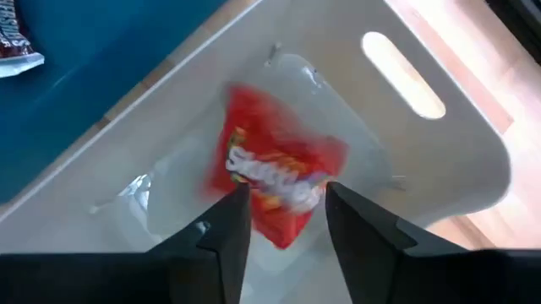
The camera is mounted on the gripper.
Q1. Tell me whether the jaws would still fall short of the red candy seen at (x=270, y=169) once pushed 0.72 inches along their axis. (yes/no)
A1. yes

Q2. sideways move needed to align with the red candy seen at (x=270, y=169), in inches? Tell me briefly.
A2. Estimate: 0.4 inches to the left.

